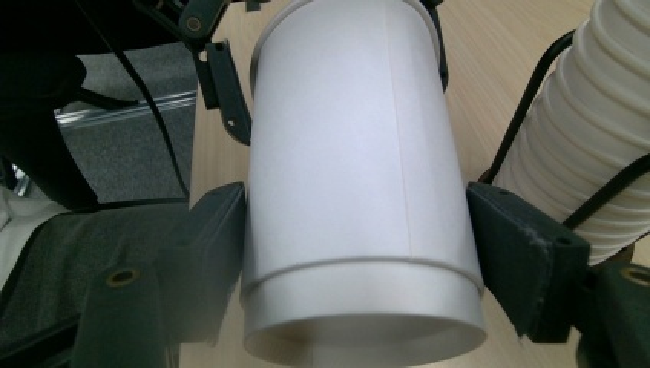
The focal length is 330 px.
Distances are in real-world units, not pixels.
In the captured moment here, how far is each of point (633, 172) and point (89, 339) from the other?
7.47 inches

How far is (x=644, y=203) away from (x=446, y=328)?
15.5 centimetres

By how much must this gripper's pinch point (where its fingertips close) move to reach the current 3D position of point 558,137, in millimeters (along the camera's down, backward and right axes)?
(-30, -57, 112)

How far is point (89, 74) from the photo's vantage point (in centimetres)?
150.8

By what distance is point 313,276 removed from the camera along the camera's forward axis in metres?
0.068

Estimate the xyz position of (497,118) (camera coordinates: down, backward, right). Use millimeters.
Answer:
(-63, -322, 168)

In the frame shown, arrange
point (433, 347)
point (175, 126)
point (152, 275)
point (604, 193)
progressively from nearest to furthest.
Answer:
point (152, 275), point (433, 347), point (604, 193), point (175, 126)

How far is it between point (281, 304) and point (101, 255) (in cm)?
33.4

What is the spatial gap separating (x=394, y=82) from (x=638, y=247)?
26.8 centimetres

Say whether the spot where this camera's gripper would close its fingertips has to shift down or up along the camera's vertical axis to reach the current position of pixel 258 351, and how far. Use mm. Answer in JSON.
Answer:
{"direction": "down", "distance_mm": 35}

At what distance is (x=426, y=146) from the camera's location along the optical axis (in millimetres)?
84

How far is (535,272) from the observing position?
0.067m

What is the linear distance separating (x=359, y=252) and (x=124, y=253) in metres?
0.335

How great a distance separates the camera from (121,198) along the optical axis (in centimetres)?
108.0

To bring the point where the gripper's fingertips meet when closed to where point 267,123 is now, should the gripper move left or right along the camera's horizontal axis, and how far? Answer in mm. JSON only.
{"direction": "left", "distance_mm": 25}

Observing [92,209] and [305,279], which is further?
[92,209]

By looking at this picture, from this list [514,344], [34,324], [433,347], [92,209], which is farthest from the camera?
[92,209]

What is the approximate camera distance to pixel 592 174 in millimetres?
161

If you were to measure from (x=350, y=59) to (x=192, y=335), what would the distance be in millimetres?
76

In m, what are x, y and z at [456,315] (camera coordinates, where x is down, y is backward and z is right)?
(0.027, -0.068, 0.027)

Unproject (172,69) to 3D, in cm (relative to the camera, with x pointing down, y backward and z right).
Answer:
(-50.3, -146.6, -67.2)

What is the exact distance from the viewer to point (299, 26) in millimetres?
101

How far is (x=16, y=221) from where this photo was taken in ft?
1.139

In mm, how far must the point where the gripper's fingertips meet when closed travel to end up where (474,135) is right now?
244

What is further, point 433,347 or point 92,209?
point 92,209

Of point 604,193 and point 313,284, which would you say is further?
point 604,193

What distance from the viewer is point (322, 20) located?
9.8 cm
